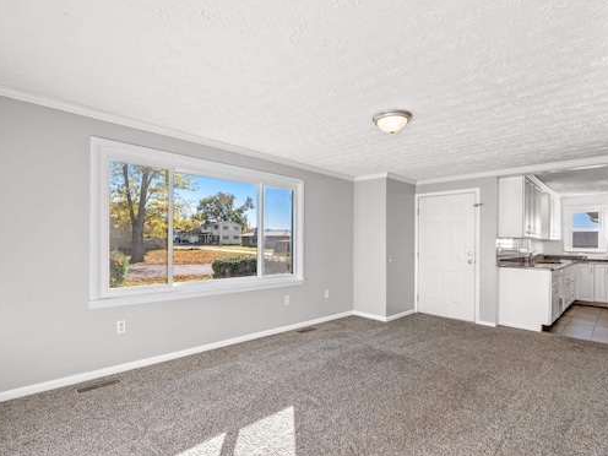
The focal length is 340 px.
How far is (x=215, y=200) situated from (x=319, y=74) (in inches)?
83.5

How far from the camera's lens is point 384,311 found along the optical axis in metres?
5.06

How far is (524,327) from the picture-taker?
4786 millimetres

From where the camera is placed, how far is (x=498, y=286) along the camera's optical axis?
5032 millimetres

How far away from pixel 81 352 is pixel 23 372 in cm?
38

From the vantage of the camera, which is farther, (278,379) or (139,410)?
(278,379)

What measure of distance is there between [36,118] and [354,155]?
3.08m

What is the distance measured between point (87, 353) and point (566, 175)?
6.52 m

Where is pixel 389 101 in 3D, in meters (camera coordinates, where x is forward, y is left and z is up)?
(2.62, -0.64, 0.95)

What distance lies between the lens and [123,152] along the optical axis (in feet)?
10.1

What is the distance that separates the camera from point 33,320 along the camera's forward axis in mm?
2565

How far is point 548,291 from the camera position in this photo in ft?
15.1

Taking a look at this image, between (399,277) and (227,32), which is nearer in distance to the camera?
(227,32)

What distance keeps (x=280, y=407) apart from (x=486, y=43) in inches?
103

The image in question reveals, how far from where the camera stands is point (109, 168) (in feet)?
10.0

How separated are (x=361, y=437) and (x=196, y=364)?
71.0 inches

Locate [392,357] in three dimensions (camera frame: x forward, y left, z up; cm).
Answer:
(353, -92, -135)

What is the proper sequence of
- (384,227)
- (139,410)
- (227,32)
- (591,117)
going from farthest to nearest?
(384,227)
(591,117)
(139,410)
(227,32)

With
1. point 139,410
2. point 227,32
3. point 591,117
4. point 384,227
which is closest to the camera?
point 227,32

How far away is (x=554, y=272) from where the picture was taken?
4.83 meters

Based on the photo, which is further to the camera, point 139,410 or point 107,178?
point 107,178

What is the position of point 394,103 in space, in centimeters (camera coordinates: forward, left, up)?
(266, -69, 94)

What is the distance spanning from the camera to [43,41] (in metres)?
1.89
